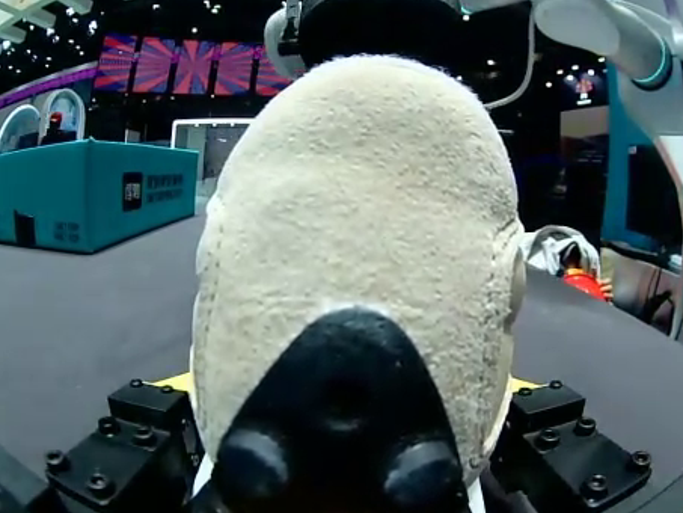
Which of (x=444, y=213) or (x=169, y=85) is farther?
(x=169, y=85)

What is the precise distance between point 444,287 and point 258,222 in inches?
1.34

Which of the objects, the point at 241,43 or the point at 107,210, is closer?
the point at 107,210

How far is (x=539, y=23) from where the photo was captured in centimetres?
31.0

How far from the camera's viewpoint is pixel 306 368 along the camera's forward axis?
4.9cm

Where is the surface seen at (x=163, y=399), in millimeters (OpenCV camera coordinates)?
(-46, 36, 66)

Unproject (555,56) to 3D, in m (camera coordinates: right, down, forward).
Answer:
(3.239, -3.108, 3.361)

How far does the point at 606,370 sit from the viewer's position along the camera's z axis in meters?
0.149

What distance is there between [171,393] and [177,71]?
5.865 m

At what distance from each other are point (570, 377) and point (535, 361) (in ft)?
0.091

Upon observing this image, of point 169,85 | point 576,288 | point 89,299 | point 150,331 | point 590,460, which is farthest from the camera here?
point 169,85

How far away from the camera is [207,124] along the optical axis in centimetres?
483.2

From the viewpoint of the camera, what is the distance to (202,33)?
4.135 meters

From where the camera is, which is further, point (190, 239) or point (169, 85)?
point (169, 85)

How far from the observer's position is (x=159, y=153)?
450 mm

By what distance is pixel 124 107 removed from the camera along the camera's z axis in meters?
4.031

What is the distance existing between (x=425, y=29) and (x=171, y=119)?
224.82 inches

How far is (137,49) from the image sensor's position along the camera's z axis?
370.9 centimetres

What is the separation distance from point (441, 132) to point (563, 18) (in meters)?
0.479

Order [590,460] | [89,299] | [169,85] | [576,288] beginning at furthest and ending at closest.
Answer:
[169,85], [576,288], [89,299], [590,460]

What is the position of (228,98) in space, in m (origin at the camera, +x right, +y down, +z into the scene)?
(-1.969, -2.679, 4.753)

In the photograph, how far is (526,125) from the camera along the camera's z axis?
416.8 cm

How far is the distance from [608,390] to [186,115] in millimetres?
5785
